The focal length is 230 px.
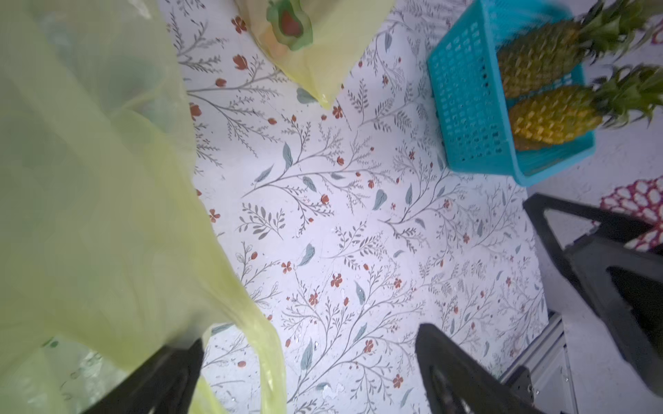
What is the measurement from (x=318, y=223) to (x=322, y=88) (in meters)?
0.142

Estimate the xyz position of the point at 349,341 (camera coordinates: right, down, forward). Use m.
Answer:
(0.041, 0.156, 0.283)

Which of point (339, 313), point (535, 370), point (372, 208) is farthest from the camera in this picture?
point (535, 370)

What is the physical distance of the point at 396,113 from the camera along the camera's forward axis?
1.109 ft

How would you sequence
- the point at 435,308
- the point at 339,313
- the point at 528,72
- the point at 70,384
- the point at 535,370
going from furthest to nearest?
the point at 535,370 → the point at 528,72 → the point at 435,308 → the point at 339,313 → the point at 70,384

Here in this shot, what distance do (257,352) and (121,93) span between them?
9.90 inches

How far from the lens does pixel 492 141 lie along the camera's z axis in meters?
0.312

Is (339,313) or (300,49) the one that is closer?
(300,49)

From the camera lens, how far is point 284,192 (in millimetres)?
254

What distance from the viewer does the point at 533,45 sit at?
0.392 metres

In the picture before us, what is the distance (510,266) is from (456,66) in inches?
15.07

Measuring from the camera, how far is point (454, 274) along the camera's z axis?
382 mm

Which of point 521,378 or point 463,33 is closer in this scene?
point 463,33

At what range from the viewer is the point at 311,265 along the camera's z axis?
0.264 metres

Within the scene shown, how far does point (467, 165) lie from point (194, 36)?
0.385 m

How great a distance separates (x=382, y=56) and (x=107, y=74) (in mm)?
316

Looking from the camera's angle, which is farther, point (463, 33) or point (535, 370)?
point (535, 370)

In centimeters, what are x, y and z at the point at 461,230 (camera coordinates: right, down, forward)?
(24.9, 4.0, 39.5)

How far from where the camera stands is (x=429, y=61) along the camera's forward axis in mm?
367

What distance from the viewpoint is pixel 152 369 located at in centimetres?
7.0

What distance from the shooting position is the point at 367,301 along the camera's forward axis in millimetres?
298

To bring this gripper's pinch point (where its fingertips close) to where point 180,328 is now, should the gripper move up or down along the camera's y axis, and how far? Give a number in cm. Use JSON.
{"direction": "down", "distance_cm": 5.1}

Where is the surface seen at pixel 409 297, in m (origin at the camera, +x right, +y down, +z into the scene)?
(0.134, 0.125, 0.332)

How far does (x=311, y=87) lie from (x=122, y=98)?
17.2 cm

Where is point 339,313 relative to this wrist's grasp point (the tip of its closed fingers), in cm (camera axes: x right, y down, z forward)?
(2.8, 7.1, 18.2)

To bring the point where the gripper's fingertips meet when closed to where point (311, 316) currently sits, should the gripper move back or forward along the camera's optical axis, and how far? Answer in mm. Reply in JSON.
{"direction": "forward", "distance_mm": 166}

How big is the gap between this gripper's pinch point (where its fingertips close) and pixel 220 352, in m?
0.169
